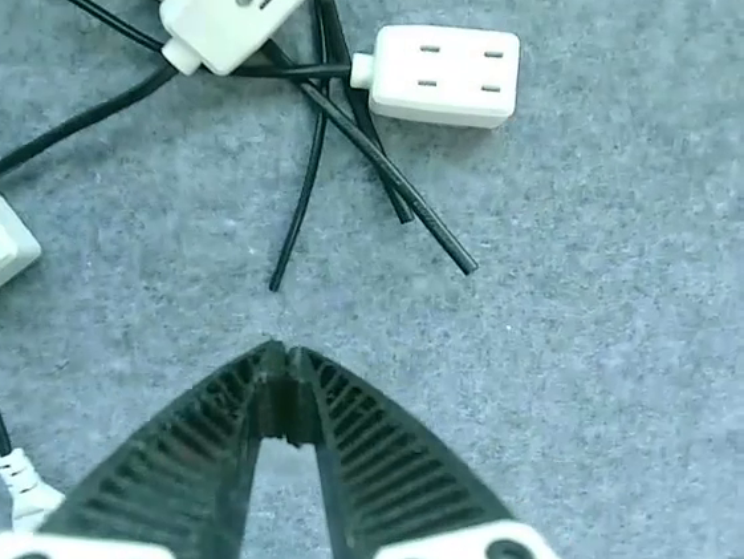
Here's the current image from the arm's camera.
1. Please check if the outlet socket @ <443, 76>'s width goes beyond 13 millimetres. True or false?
true
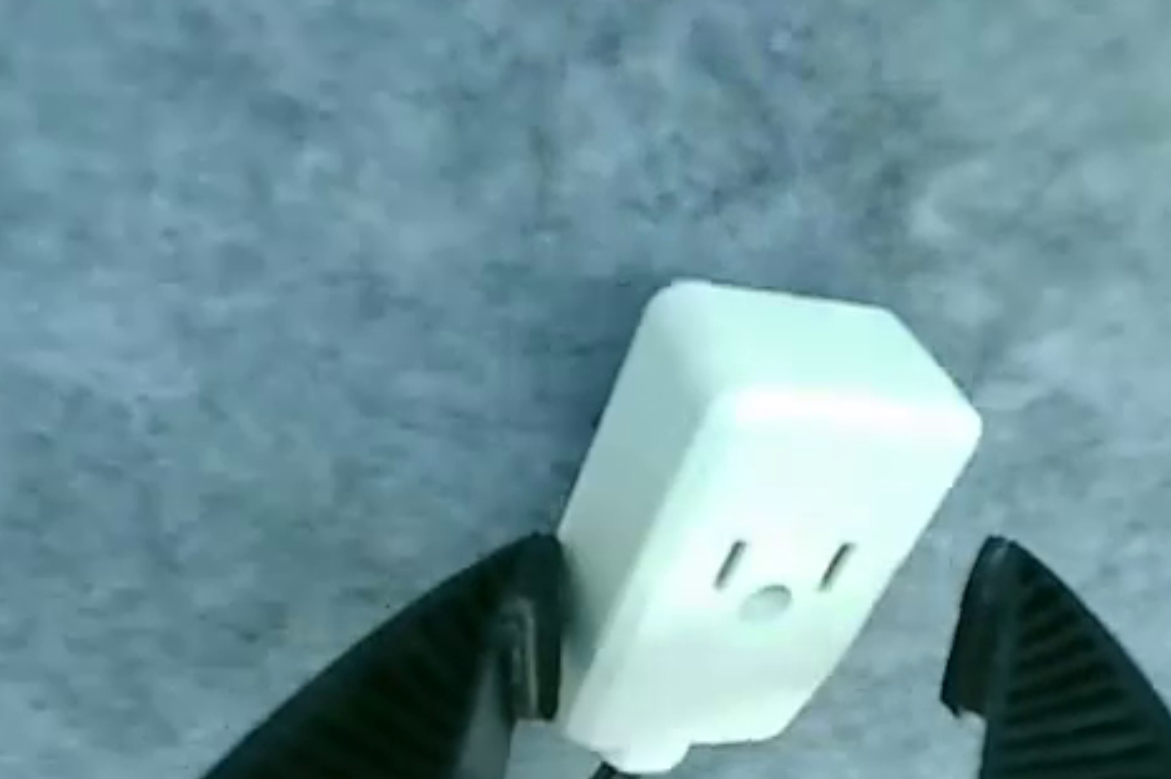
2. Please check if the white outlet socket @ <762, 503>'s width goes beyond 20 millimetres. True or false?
true
